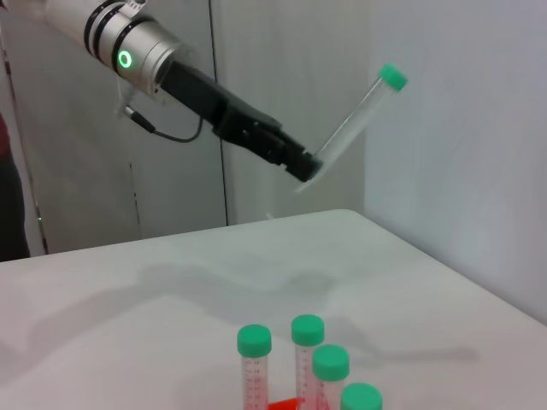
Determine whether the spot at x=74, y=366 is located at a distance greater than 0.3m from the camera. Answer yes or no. yes
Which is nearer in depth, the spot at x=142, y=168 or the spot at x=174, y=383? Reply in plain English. The spot at x=174, y=383 is in front.
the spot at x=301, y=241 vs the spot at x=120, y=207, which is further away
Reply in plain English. It would be the spot at x=120, y=207.
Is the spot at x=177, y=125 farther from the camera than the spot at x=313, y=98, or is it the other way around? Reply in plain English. The spot at x=177, y=125 is more distant.
